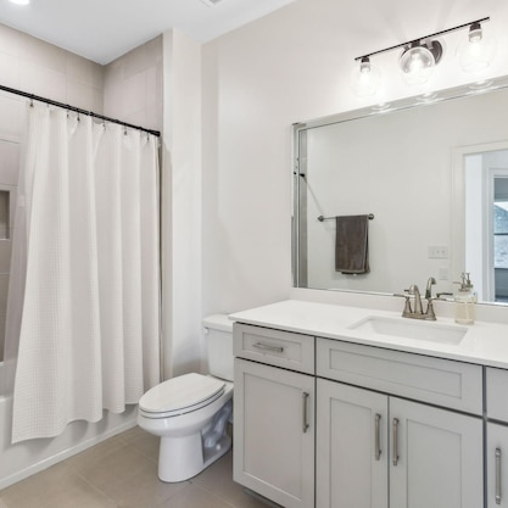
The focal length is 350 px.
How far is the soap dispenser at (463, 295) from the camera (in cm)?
147.5
